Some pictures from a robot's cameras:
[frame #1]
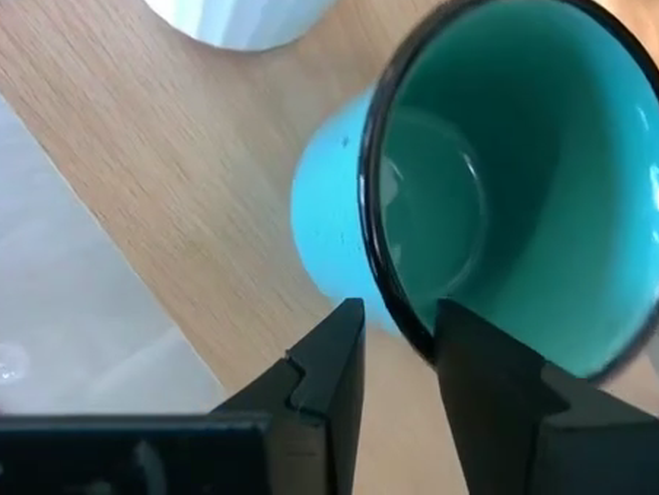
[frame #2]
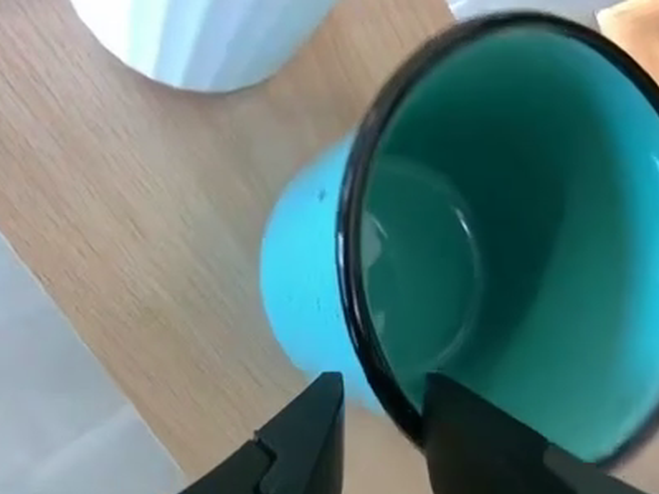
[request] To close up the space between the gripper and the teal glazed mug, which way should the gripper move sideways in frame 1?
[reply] right
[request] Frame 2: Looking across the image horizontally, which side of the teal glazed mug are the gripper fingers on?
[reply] left
